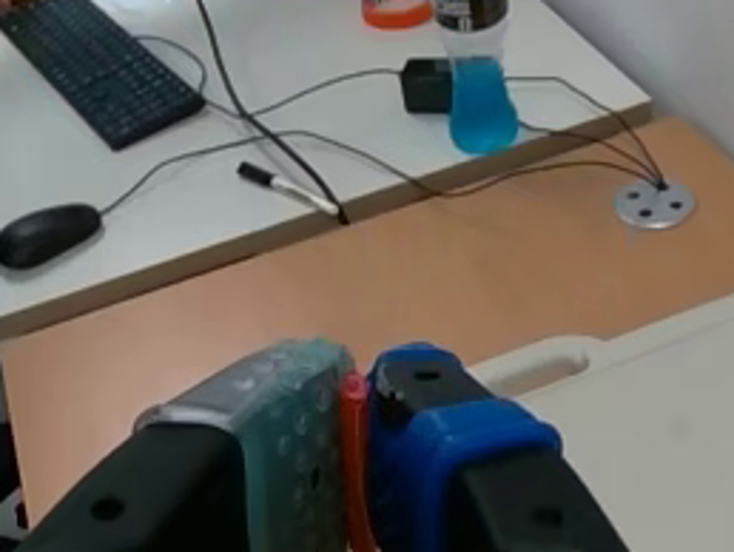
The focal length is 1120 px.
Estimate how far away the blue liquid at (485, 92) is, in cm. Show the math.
Real span ≈ 9.1 cm
Endpoints: (485, 58), (485, 152)
Span in pixels = 152 - 58 = 94 px
Depth = focal length * real span / span in pixels = 1120 * 9.1 / 94 = 108.4 cm
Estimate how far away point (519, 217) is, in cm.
103.5
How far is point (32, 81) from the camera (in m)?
1.301
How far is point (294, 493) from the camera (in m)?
0.115
